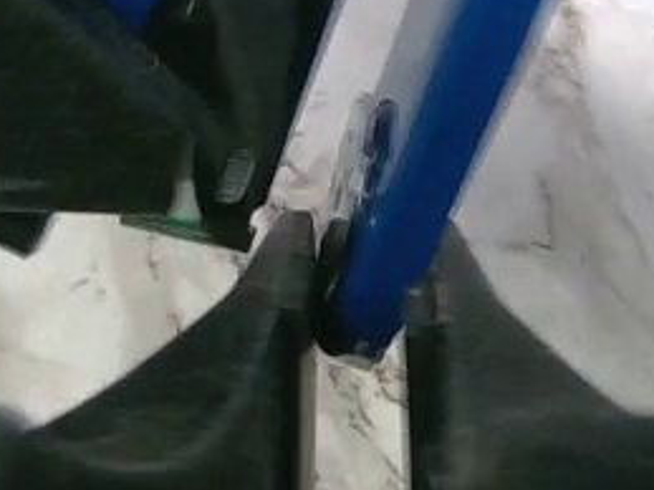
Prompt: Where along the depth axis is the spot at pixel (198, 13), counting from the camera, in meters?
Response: The camera is 0.106 m from the spot at pixel (198, 13).

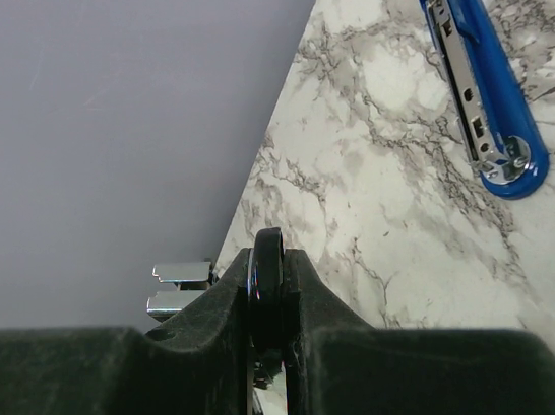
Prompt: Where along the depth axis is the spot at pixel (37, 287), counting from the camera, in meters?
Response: The camera is 0.563 m from the spot at pixel (37, 287).

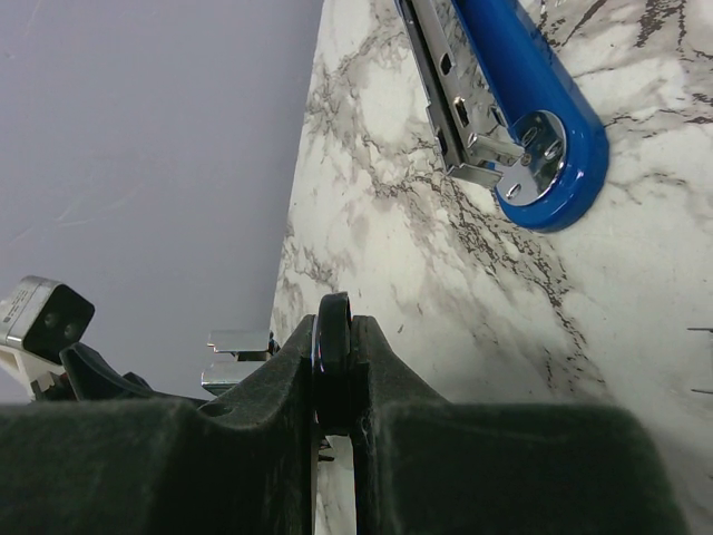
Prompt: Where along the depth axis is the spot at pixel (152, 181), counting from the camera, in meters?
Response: The camera is 0.437 m from the spot at pixel (152, 181).

